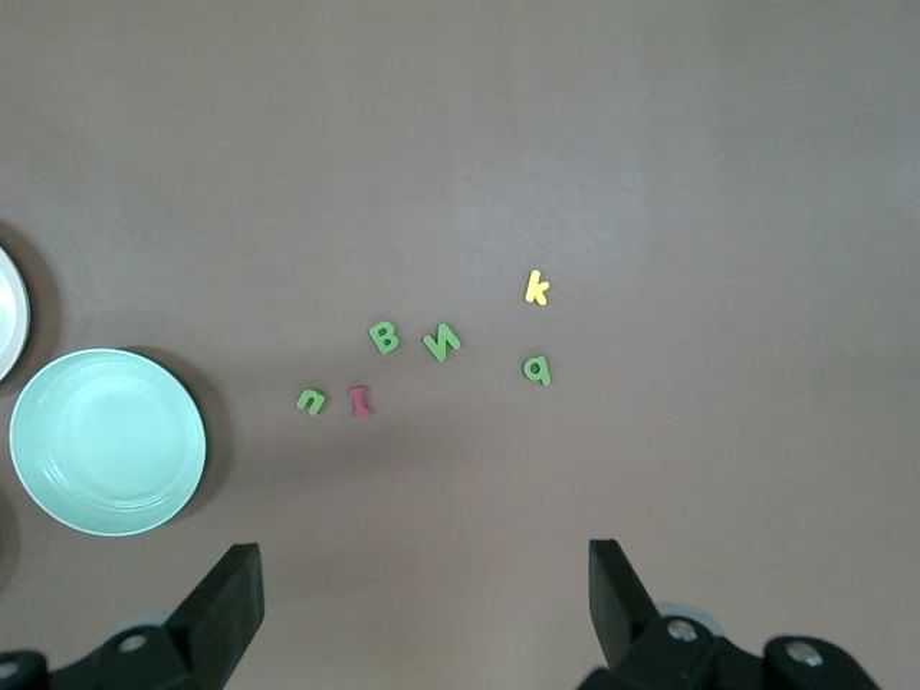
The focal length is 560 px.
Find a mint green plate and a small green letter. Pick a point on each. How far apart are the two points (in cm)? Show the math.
Mint green plate: pixel (107, 430), depth ~ 58.5 cm
Small green letter: pixel (535, 367), depth ~ 59.4 cm
Offset in the image plane ~ 45.9 cm
Depth offset = 59.4 - 58.5 = 0.9 cm
Straight-line distance = sqrt(offset in the image plane**2 + depth offset**2) = sqrt(45.9**2 + 0.9**2) = 45.9 cm
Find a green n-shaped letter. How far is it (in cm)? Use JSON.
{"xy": [446, 337], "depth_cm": 58.6}
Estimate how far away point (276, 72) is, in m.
0.55
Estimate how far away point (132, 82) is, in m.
0.55
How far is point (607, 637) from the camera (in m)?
0.13
